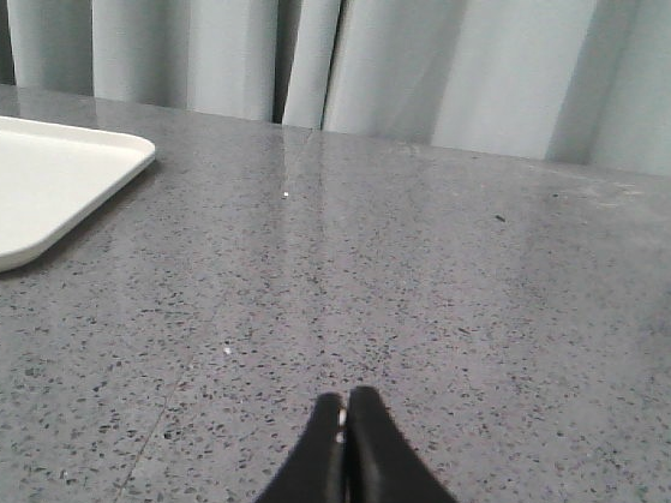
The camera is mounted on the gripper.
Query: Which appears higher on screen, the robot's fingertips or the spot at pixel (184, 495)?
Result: The robot's fingertips
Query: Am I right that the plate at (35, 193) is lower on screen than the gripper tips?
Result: No
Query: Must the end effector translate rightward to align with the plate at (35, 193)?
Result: No
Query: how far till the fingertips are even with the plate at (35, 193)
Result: 27.0 cm
